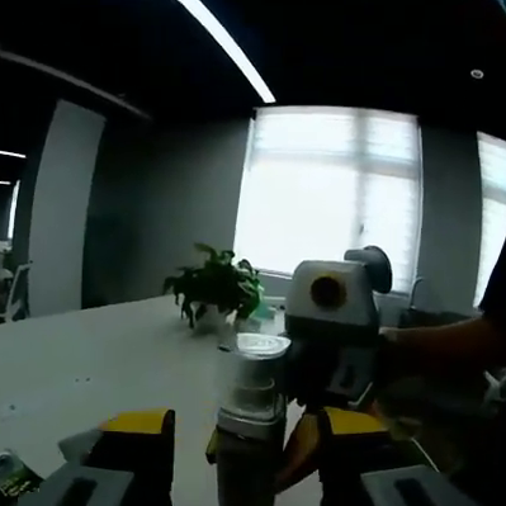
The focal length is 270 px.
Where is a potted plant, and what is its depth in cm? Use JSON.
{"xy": [221, 288], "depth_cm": 105.5}
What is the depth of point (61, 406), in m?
0.432
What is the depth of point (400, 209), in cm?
210.5
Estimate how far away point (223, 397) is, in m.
0.103
